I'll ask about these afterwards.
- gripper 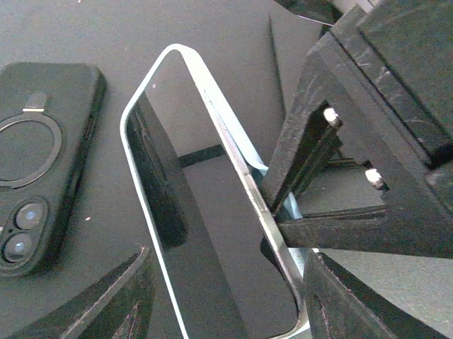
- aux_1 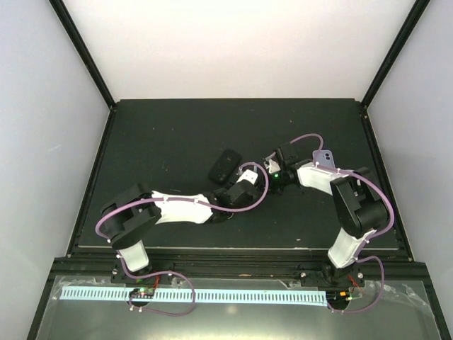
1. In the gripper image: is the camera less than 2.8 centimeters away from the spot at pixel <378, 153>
no
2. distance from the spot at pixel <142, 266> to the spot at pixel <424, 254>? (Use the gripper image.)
~7.5 centimeters
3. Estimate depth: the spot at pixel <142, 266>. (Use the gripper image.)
~8.4 centimeters
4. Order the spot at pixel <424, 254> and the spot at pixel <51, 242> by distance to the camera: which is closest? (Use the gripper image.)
the spot at pixel <424, 254>
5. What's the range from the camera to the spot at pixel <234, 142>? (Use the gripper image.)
~12.2 centimeters
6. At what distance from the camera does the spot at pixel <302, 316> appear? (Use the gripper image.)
~10.4 centimeters
